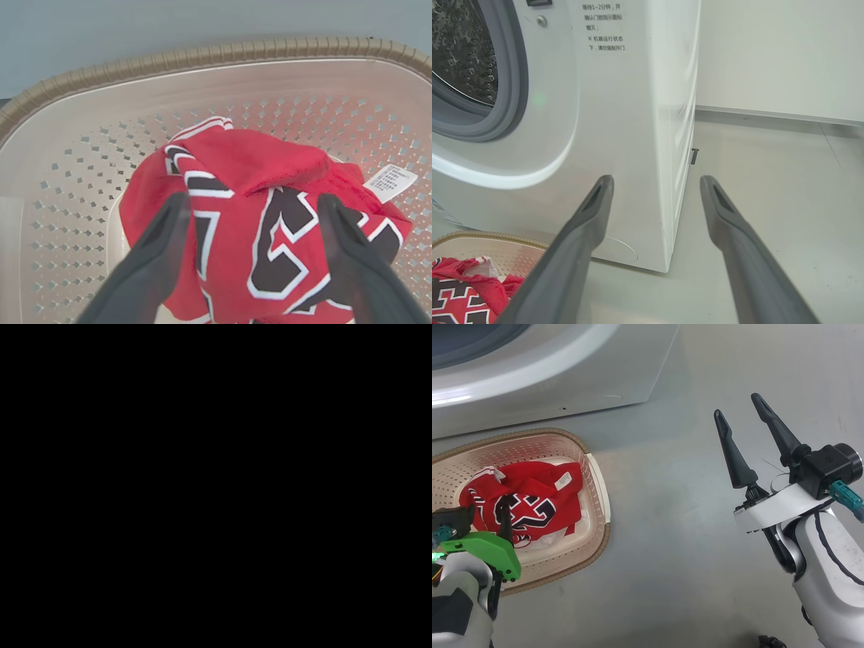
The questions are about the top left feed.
The depth of point (50, 121) is 19.5 centimetres.
The distance from point (419, 70) to point (50, 121) is 21.0 centimetres.
The distance between the lens and point (306, 126) is 23.8 centimetres.
Weighing point (79, 274) against point (60, 117) for camera distance, the nearer is point (60, 117).
The distance from the camera to point (419, 70) comes out to 16.5 centimetres.
Point (79, 274) and point (72, 303) are 2.0 centimetres apart.
